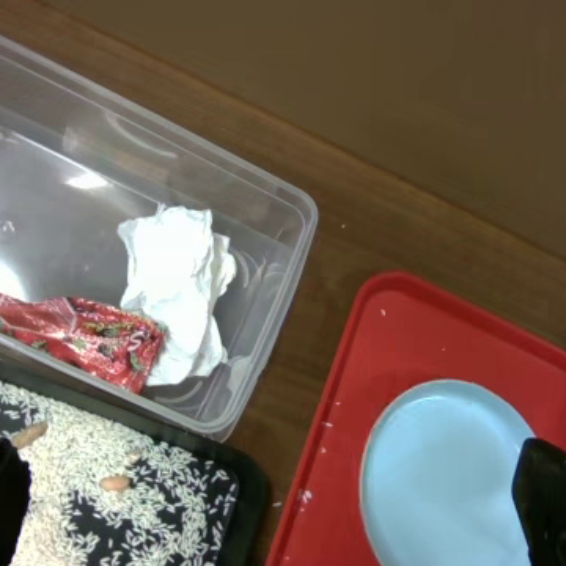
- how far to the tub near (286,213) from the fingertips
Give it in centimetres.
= 31.7
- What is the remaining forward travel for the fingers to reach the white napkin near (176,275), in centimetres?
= 28.2
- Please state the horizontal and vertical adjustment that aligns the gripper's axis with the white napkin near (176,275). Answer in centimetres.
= 7.1 left, then 9.3 down
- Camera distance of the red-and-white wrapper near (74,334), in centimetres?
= 37.7
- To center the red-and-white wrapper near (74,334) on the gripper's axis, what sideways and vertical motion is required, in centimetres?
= 14.5 left, then 12.7 down
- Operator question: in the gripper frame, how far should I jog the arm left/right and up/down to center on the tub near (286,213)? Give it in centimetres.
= 1.3 right, then 5.3 down
